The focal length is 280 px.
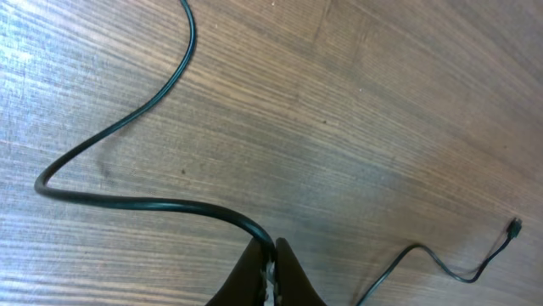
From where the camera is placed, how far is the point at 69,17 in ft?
0.442

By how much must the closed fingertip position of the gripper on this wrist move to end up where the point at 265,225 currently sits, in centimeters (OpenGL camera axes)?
(-0.3, -1.5, -9.4)

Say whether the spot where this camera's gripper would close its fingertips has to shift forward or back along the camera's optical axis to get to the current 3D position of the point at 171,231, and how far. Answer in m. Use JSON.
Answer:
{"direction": "forward", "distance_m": 0.070}

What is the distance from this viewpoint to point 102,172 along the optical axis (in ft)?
0.483

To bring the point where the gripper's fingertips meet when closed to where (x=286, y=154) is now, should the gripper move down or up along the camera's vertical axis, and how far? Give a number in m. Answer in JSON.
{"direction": "up", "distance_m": 0.033}

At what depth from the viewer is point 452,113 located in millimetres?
253

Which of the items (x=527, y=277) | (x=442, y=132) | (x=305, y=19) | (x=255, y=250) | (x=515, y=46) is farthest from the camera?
(x=527, y=277)

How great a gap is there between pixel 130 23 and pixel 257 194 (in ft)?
0.404

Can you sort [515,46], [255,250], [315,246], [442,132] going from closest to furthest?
[255,250] → [315,246] → [442,132] → [515,46]

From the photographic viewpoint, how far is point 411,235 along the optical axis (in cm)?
24.8

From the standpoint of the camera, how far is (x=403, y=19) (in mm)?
218

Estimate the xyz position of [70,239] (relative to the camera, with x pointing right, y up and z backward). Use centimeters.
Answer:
(-10.7, -4.5, -14.5)

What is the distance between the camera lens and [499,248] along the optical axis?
30.8cm

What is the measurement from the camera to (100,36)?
0.141m

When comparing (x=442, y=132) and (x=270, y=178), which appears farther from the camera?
(x=442, y=132)

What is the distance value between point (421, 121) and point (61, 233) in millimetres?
267

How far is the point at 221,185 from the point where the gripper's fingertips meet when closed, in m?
0.086

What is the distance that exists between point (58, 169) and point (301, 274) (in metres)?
0.139

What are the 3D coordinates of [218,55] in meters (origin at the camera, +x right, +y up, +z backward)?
(-0.032, 0.059, -0.165)

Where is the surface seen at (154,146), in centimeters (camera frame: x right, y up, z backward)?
(-6.7, 0.4, -15.6)

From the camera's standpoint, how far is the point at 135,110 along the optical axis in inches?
5.90

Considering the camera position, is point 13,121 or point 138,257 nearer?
point 13,121

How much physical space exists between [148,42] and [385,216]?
21.6 cm

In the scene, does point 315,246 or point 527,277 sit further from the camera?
point 527,277

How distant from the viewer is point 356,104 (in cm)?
20.9

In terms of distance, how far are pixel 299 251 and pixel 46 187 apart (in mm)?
159

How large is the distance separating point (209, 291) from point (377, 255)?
0.466 feet
